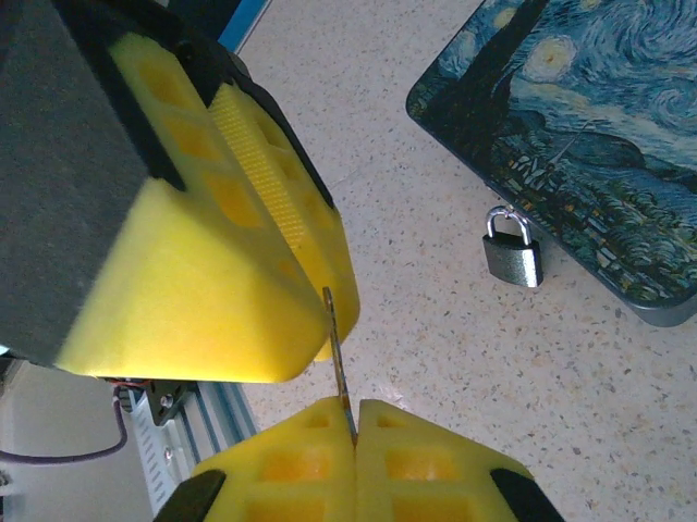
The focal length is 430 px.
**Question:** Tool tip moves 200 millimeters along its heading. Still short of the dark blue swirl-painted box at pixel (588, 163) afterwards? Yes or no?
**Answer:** no

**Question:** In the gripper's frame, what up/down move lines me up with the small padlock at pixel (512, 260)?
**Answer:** Shift 3.1 centimeters down.

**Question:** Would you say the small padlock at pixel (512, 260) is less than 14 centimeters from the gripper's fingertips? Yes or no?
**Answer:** no

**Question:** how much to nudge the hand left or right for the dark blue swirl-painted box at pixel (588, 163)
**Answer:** Close to 9.7 centimeters right.

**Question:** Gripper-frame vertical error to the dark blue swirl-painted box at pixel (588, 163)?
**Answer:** Move 3.2 centimeters up.

